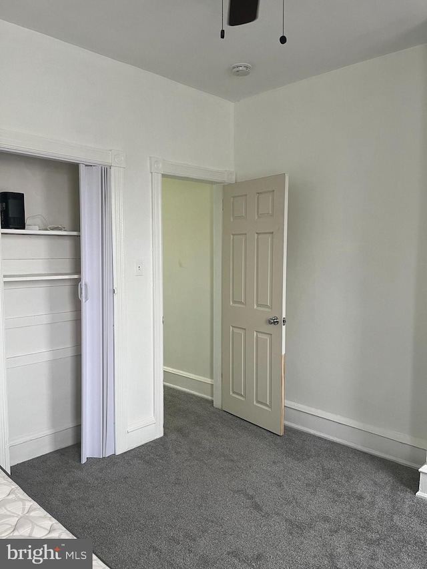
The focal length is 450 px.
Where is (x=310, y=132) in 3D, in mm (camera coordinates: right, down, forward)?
(775, -1214, 3553)

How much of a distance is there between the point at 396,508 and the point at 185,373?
257 centimetres

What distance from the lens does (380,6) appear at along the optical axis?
2.47 meters

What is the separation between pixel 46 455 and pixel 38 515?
1842mm

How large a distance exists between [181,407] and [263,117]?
9.01 feet

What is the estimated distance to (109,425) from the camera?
3250 millimetres

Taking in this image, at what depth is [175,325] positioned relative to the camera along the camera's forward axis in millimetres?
4848

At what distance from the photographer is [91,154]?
3.05 m

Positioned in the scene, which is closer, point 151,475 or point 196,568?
point 196,568

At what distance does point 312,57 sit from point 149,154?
136 centimetres

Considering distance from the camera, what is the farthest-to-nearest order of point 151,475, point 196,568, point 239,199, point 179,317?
point 179,317
point 239,199
point 151,475
point 196,568

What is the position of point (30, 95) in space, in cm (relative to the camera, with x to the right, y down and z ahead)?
(-114, -118, 276)

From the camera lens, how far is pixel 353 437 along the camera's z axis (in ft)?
11.1

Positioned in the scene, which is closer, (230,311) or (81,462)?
(81,462)

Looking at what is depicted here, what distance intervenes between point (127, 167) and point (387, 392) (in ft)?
8.21

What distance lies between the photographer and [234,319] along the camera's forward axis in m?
3.99

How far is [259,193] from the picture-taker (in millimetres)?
3643

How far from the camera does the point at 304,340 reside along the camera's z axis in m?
3.69

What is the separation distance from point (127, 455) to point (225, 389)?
116cm

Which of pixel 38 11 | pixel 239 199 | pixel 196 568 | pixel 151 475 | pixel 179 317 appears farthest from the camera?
pixel 179 317

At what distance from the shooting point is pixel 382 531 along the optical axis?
2.36 metres

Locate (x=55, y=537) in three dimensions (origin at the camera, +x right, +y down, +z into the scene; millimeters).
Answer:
(-510, 819, 1438)
